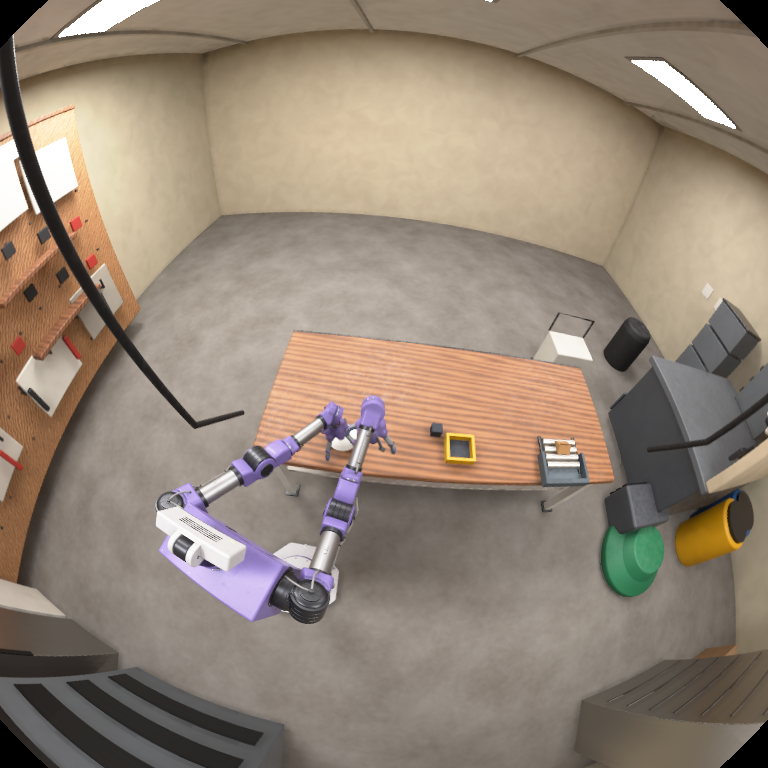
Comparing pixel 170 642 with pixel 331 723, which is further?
pixel 170 642

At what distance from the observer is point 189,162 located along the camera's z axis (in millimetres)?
3600

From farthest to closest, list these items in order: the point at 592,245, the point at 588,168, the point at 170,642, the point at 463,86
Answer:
1. the point at 592,245
2. the point at 588,168
3. the point at 463,86
4. the point at 170,642

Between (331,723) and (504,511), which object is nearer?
(331,723)

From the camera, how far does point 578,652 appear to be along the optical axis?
137.7 centimetres

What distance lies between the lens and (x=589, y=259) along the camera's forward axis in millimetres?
5286

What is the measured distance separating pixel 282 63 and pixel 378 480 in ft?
20.164

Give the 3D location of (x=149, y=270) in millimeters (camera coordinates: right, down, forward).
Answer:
(-3619, -1751, 3549)

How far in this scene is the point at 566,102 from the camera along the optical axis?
2.911 meters

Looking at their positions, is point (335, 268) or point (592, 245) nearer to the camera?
point (335, 268)

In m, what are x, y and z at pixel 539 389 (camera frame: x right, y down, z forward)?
(1.057, 0.037, 1.908)

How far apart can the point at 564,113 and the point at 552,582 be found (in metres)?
6.474

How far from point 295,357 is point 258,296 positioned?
2081 mm

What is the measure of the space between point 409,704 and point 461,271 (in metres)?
4.868

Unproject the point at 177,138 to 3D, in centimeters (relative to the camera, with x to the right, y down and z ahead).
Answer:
(-336.2, -399.7, 304.0)

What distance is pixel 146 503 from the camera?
1.869 m

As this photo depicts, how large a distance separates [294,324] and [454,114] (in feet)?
14.162

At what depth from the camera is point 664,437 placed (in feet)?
6.112

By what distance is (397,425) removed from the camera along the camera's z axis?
1.666m

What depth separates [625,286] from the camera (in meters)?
4.611

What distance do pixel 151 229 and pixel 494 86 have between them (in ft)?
19.122

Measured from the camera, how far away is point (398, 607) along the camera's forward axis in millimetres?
1682

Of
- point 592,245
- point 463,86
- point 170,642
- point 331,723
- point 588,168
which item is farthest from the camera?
point 592,245
